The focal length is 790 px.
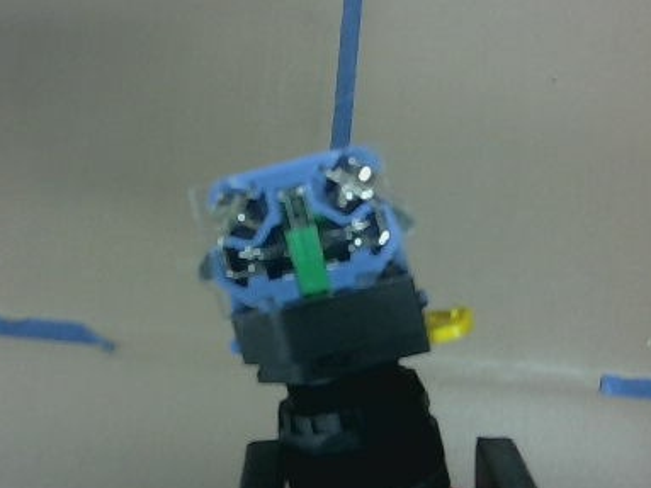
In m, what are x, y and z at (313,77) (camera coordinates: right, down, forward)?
(-0.006, -0.087, 0.407)

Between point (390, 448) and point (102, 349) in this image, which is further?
point (102, 349)

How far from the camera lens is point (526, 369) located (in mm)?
390

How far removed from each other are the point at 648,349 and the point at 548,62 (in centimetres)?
15.6

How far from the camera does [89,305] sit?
1.262ft

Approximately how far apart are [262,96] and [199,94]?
33mm

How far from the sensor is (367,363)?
14.0 cm

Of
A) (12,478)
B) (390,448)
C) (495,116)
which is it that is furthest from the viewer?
(495,116)

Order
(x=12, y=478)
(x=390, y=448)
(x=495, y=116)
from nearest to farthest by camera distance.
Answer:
(x=390, y=448) → (x=12, y=478) → (x=495, y=116)

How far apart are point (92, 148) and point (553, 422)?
0.870 feet

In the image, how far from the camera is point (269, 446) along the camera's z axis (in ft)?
0.512

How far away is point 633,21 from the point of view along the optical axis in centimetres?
42.1

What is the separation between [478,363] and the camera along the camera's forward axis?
39.0 centimetres

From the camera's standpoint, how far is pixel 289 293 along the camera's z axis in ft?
0.470

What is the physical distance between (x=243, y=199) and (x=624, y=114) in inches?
12.71

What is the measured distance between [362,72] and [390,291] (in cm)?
28.7

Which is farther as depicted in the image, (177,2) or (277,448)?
(177,2)

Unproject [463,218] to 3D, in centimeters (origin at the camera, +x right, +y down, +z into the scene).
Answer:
(7.0, -1.3, 40.0)

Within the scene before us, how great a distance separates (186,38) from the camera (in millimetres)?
407

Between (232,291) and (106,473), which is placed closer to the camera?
(232,291)

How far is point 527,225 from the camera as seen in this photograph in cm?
40.1

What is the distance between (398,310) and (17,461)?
0.967ft

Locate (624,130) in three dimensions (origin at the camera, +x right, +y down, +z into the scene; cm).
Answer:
(15.7, -6.0, 41.1)
